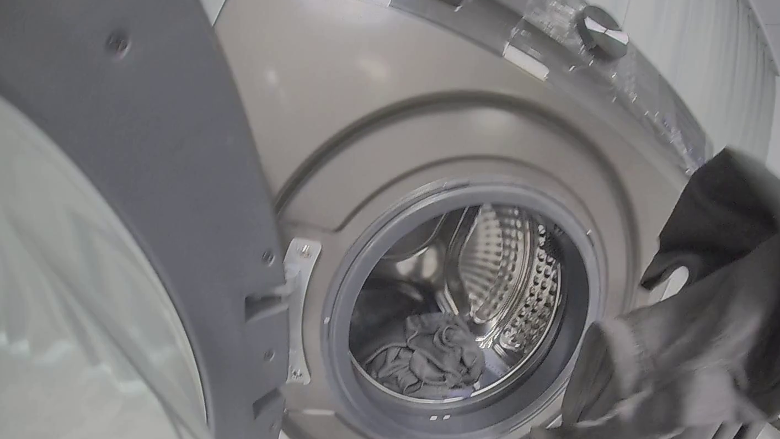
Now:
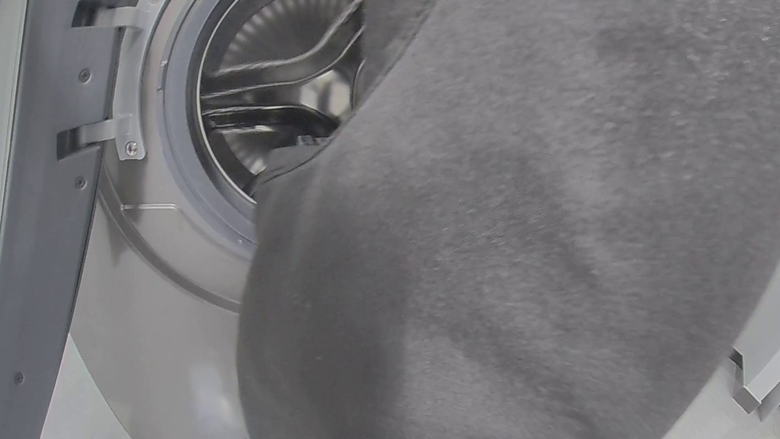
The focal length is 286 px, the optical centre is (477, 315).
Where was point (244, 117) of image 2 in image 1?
hidden
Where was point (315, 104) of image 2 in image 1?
[409, 272]
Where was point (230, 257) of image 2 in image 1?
out of view
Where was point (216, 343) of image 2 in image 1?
out of view
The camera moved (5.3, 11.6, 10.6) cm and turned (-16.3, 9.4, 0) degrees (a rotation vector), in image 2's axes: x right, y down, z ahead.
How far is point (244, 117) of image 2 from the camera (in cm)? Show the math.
Same point in image 1: hidden, so can't triangulate
Depth ≈ 31.5 cm
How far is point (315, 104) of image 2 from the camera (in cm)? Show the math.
Same point in image 1: (409, 272)
Lens distortion: too large to triangulate
Depth ≈ 36.1 cm
